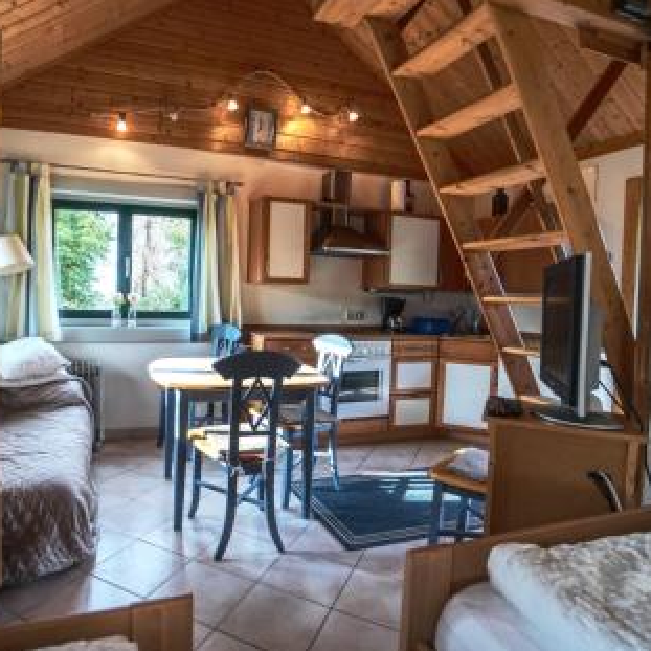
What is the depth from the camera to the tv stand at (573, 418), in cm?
186.2
